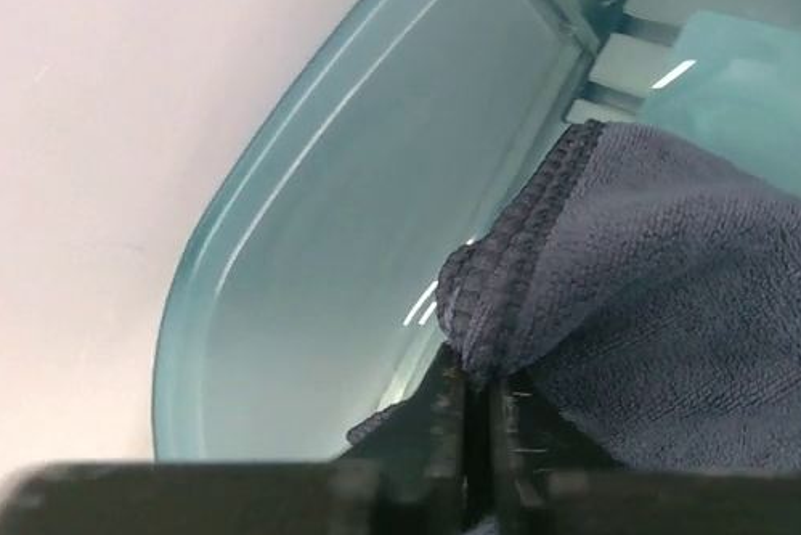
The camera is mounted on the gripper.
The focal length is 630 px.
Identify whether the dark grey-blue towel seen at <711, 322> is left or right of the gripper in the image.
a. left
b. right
b.
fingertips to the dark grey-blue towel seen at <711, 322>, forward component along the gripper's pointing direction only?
0.008 m
